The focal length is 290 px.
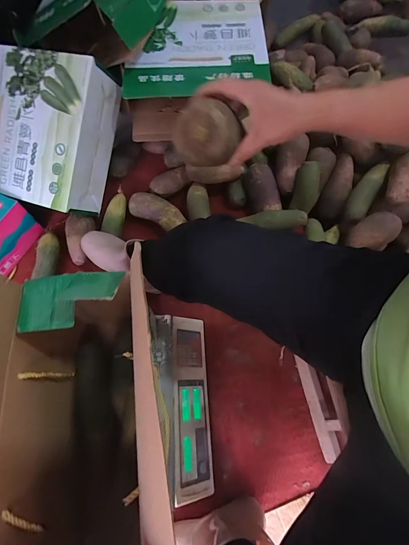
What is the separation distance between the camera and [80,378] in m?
0.50

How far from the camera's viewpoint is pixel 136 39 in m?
0.69

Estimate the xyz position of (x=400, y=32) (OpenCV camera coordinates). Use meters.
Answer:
(0.804, -0.992, 1.155)

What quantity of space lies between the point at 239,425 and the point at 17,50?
982 mm

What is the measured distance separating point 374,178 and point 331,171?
10.3 centimetres

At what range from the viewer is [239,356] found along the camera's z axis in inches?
27.41

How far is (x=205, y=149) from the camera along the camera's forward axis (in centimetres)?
31.9

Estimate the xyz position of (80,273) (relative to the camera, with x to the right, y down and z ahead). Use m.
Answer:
(-0.162, 0.001, 0.368)

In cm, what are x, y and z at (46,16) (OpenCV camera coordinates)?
(-39.4, -64.2, 65.6)

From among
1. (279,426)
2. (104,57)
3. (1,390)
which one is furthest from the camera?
(104,57)

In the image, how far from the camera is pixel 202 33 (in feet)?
2.30

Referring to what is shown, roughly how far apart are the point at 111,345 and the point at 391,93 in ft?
1.90

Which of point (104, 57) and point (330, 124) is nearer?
point (330, 124)

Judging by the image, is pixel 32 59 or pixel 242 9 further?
pixel 242 9

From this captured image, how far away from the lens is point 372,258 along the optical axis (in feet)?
1.31

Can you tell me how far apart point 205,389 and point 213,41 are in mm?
845

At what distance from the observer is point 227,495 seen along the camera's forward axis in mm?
592

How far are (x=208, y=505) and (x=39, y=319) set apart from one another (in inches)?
19.64

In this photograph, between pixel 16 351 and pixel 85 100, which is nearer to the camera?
pixel 16 351

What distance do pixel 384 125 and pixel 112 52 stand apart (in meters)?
0.79

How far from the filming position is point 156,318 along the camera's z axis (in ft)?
2.05

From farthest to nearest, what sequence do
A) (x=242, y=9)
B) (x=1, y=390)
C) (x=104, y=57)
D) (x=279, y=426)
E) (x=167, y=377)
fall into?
(x=104, y=57) → (x=242, y=9) → (x=279, y=426) → (x=167, y=377) → (x=1, y=390)

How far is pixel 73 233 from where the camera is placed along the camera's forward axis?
72.7 centimetres
